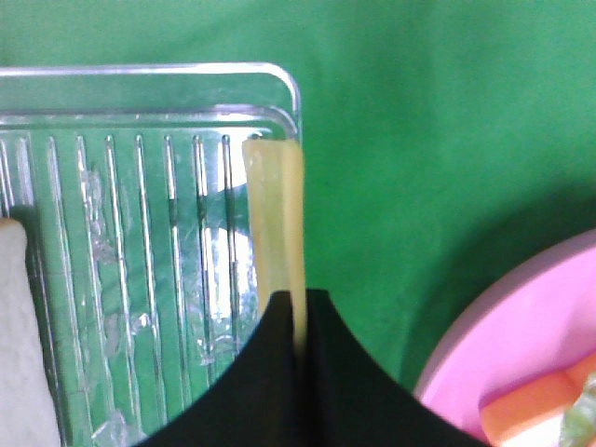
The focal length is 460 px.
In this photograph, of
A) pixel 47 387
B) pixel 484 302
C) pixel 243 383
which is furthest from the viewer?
pixel 47 387

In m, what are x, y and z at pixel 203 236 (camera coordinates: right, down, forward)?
(-0.037, 0.013, 0.181)

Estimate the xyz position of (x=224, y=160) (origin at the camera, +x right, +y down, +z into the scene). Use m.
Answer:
(-0.027, -0.016, 0.174)

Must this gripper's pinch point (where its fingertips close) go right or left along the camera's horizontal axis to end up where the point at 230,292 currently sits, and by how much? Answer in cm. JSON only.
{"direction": "left", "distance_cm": 2.6}

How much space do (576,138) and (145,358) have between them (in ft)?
0.619

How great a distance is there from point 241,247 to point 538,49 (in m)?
0.130

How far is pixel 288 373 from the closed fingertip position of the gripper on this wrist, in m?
0.040

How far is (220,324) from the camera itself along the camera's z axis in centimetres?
18.8

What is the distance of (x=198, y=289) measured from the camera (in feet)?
0.608

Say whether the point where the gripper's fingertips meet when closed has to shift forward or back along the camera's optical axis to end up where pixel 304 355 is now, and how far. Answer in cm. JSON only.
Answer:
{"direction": "back", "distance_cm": 2.0}

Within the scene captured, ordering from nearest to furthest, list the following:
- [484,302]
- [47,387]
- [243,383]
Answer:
1. [243,383]
2. [484,302]
3. [47,387]

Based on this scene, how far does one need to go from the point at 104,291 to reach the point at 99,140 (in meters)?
0.061

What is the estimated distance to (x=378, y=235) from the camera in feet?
0.589

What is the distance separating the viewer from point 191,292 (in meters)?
0.186

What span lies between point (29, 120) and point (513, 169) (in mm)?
181

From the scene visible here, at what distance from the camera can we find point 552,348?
0.179m

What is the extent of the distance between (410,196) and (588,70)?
76 millimetres

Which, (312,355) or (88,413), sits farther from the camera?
(88,413)

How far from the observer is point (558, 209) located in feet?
0.577

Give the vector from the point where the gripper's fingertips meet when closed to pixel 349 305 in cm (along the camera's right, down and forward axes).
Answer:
(2.2, 1.0, 6.5)

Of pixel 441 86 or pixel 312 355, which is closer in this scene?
pixel 312 355

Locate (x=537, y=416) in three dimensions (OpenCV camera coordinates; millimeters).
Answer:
(88, 78, 168)

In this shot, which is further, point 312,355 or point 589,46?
point 589,46

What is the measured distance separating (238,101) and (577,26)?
0.402 ft

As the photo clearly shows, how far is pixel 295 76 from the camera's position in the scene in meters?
0.168

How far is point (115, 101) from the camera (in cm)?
17.0

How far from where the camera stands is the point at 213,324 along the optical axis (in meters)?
0.188
